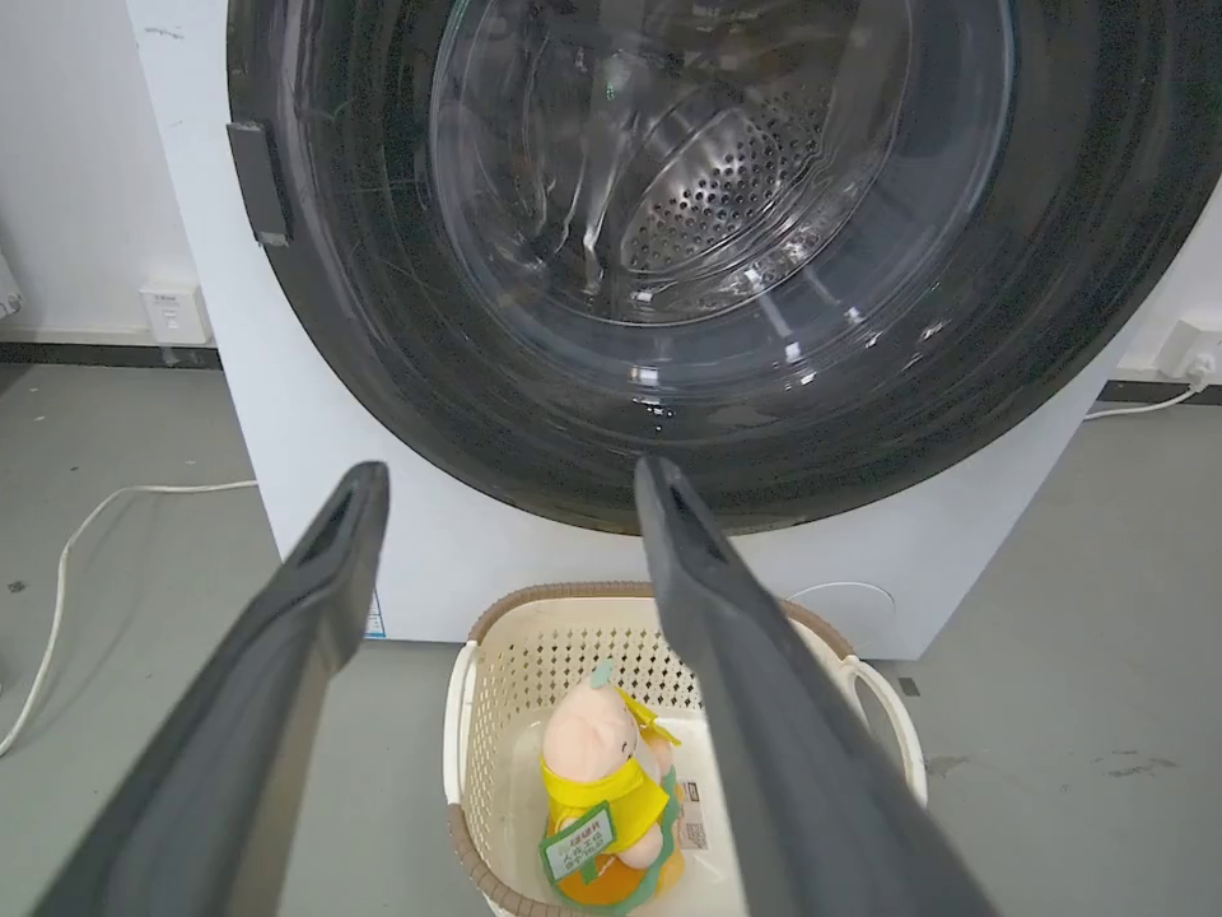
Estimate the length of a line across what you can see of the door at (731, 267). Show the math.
Physical size ≈ 47.3 cm
Endpoints: (273, 267), (1166, 267)
Size in the image = 1166 - 273 = 893 px
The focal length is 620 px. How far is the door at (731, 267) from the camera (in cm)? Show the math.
Distance = focal length × physical size / size in the image = 620 × 47.3 / 893 = 32.8 cm
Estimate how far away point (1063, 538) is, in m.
0.764
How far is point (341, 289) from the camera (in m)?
0.348
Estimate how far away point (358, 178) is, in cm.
32.6
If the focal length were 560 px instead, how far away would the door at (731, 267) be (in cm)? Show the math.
Distance = focal length × physical size / size in the image = 560 × 47.3 / 893 = 29.7 cm
